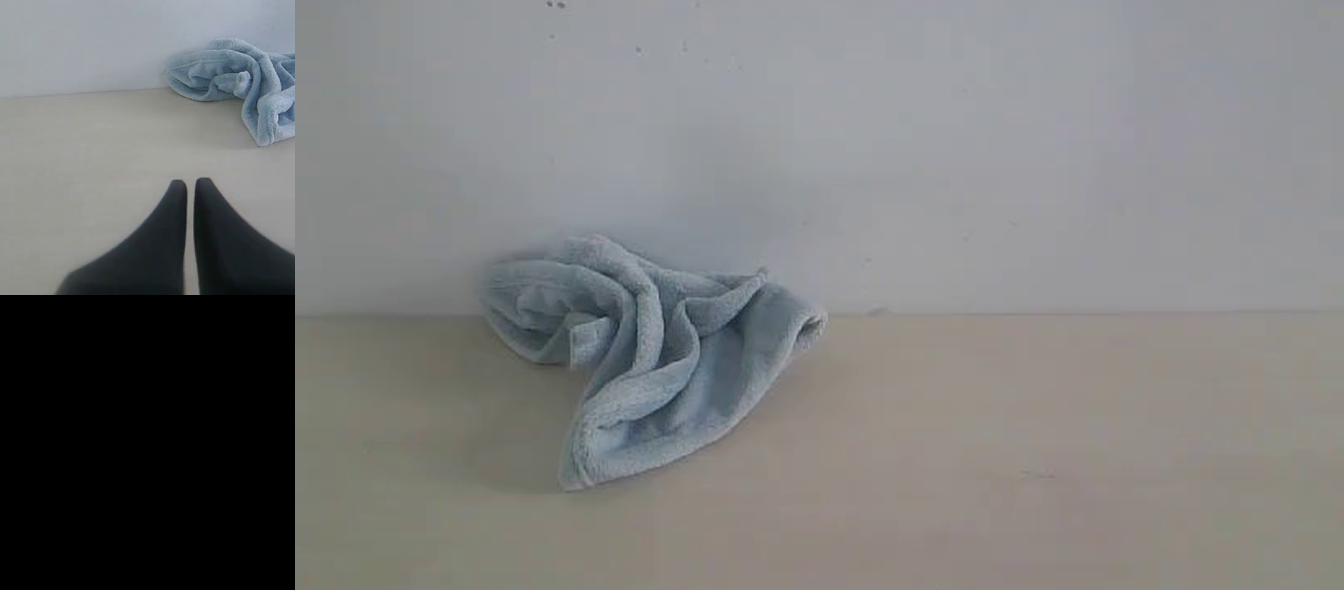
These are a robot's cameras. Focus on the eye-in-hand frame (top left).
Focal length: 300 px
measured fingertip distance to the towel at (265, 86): 393 millimeters.
